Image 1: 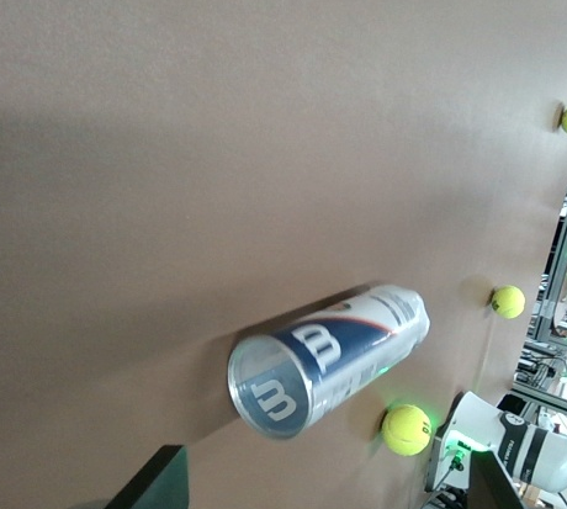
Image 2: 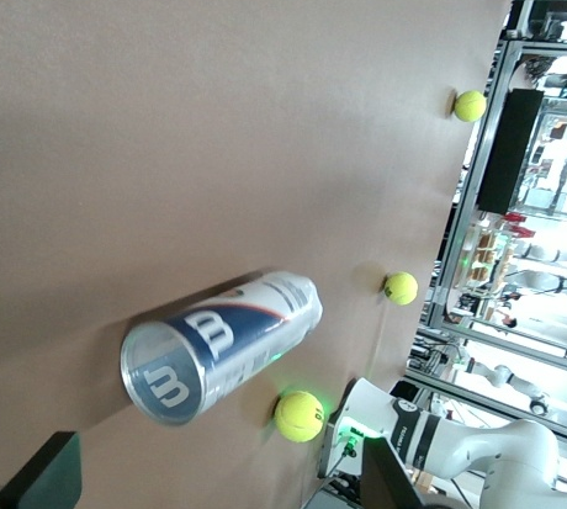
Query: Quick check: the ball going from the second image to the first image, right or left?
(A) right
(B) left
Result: (A) right
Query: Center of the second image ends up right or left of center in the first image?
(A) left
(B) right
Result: (B) right
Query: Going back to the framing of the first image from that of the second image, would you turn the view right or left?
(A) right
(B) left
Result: (B) left
